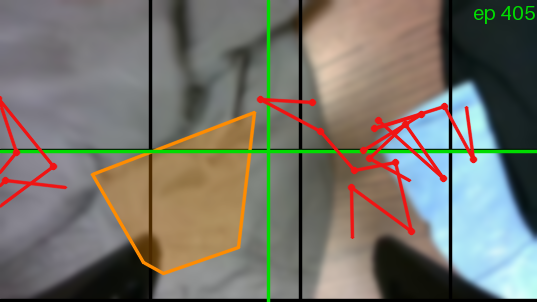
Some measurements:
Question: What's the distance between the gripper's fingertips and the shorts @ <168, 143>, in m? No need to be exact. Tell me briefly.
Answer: About 0.26 m from the shorts @ <168, 143>.

